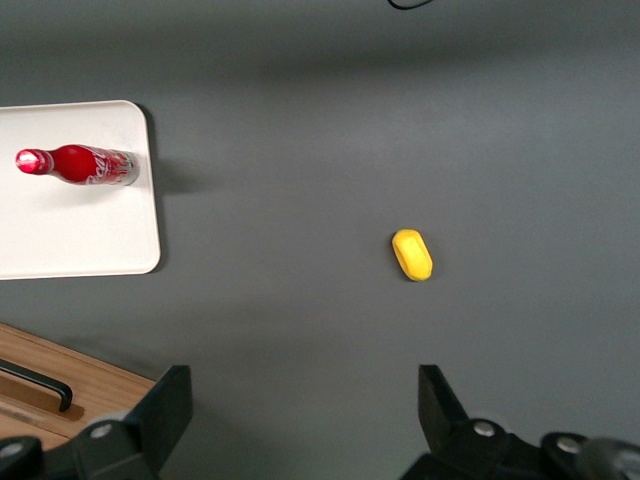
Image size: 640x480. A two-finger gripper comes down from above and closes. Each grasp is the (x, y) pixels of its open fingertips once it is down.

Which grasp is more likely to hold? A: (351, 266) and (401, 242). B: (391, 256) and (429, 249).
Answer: B

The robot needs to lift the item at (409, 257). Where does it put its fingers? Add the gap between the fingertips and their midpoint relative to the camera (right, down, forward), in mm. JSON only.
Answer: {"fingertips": [[391, 262], [429, 244]], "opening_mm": 64, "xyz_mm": [131, 20, 591]}

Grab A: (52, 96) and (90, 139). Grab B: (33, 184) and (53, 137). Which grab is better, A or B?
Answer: B

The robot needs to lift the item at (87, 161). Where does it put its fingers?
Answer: [[56, 142], [57, 184]]

